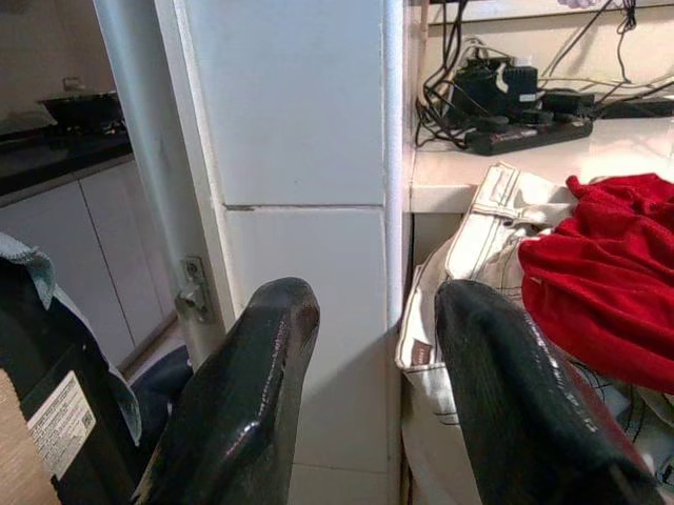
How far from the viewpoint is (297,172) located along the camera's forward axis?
0.292 meters

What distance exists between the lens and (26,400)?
0.240 m

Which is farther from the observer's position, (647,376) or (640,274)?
(640,274)

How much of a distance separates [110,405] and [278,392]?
32.4 centimetres

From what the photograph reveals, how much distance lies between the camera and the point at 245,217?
313 mm

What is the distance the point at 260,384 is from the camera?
0.062m

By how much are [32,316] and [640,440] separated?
352 mm

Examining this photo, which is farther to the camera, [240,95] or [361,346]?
[361,346]

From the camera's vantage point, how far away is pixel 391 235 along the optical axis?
12.08 inches

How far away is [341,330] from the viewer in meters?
0.348

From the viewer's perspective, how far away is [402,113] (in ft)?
0.908

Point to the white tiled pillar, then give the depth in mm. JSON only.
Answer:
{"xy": [295, 158], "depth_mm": 288}

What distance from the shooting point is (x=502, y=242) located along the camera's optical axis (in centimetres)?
39.8

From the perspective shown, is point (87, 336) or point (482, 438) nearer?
point (482, 438)

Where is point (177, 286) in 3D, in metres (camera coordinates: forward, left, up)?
(0.332, 0.128, -0.023)

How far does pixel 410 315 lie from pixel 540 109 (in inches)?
21.43

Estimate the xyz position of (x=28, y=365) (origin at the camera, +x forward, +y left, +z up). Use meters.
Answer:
(0.245, 0.181, -0.063)

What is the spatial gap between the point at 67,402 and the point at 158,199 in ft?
0.479
